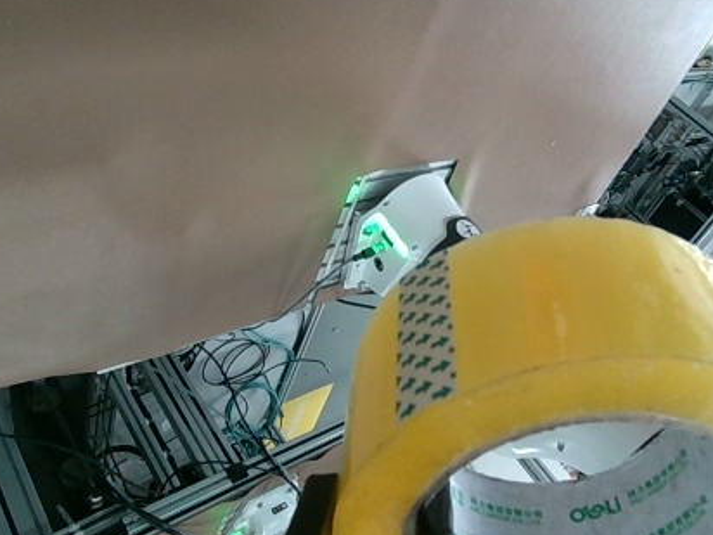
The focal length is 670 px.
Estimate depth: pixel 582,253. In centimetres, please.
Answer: Maybe 12.9 cm.
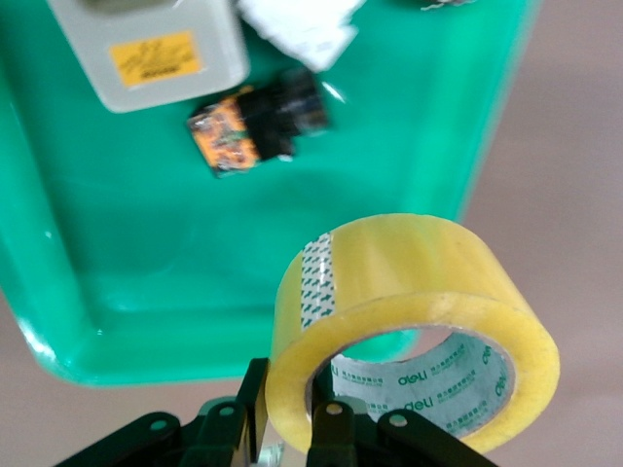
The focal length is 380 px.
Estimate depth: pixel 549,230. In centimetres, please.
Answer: Maybe 28.7 cm.
